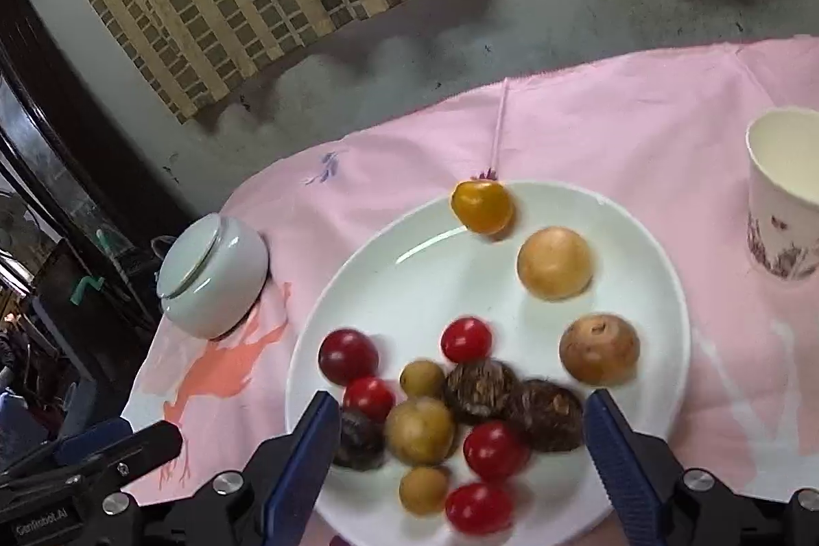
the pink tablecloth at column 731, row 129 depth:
0.264 m
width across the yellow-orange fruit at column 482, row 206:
0.044 m
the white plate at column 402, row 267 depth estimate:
0.319 m
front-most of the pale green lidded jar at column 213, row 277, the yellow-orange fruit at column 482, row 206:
The yellow-orange fruit
